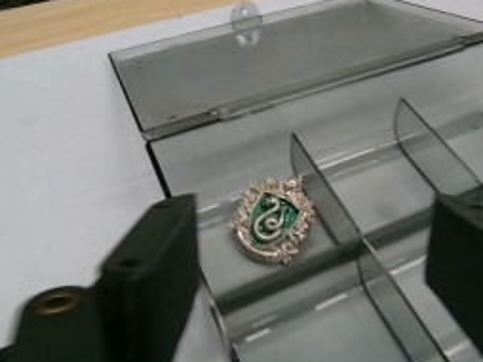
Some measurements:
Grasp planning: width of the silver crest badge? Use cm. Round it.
3 cm

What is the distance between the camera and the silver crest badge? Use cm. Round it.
18 cm

